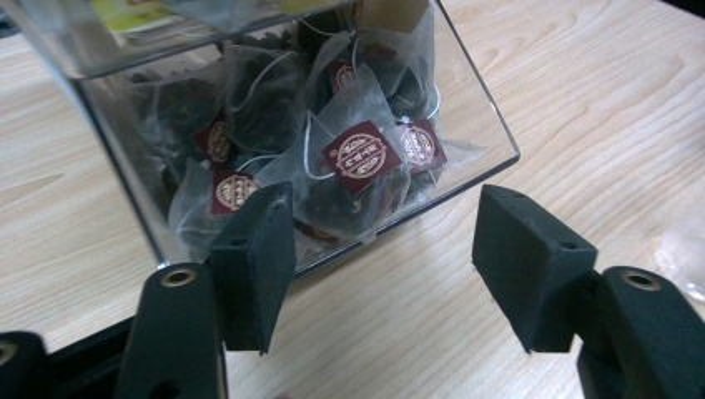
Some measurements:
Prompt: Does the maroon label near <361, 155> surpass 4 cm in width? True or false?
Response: false

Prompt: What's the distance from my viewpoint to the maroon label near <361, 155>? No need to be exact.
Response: about 12 cm

